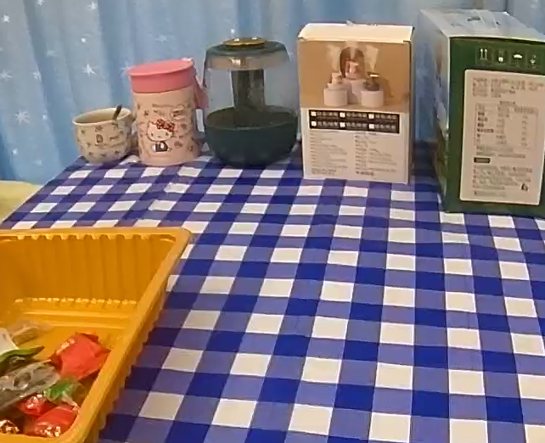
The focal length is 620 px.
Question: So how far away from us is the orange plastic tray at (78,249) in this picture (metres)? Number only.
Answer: 0.57

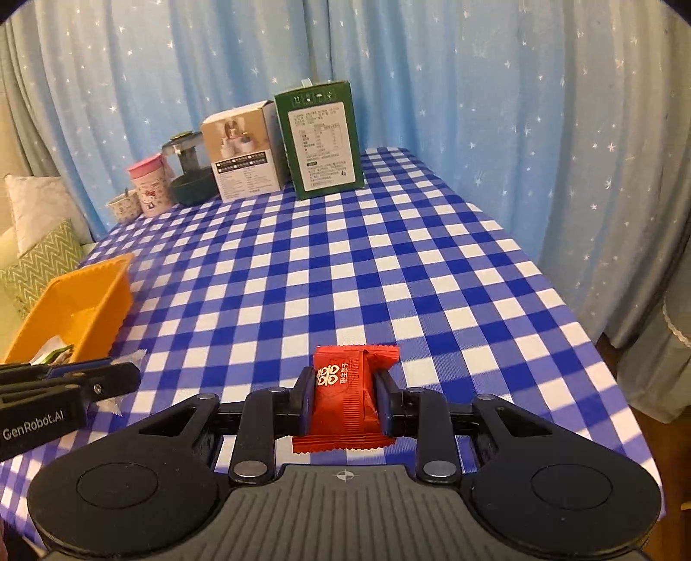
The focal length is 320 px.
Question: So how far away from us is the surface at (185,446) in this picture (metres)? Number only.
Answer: 0.06

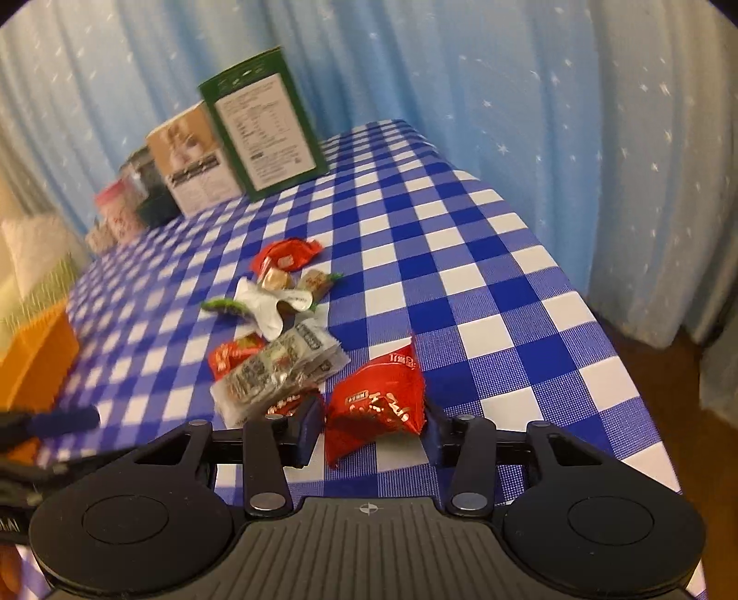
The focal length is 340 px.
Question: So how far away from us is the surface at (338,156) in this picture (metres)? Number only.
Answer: 0.51

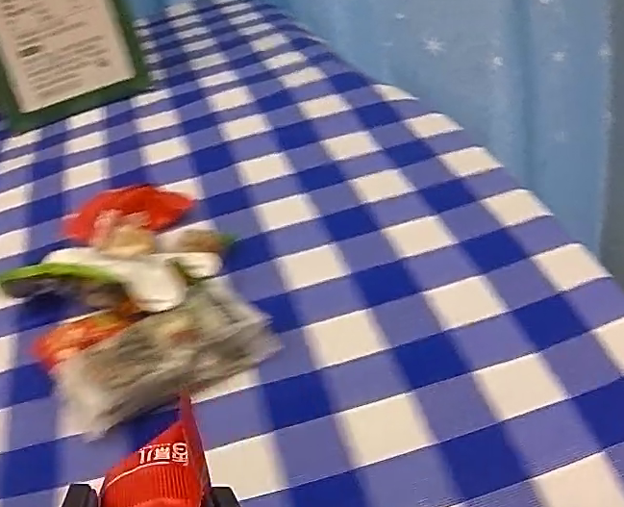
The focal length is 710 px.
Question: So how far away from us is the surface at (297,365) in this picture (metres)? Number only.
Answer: 0.30

